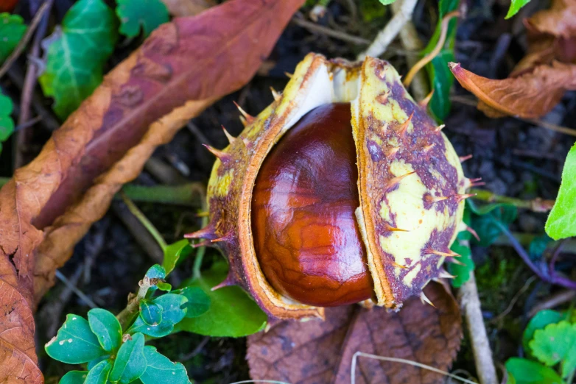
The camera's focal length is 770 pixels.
How long is the glossy brown conker, measured along its longest visible side?
(a) 9 millimeters
(b) 34 millimeters
(c) 17 millimeters
b
To grasp the green leaf at pixel column 224, row 308, what opening width is needed?
(a) 12 millimeters
(b) 22 millimeters
a
Jaw opening for the horse chestnut at pixel column 335, row 193?
(a) 48 millimeters
(b) 22 millimeters
a
Between the horse chestnut at pixel column 335, row 193 and the glossy brown conker at pixel column 312, row 212, what's the distance? Measure in millimetres.
5 millimeters.
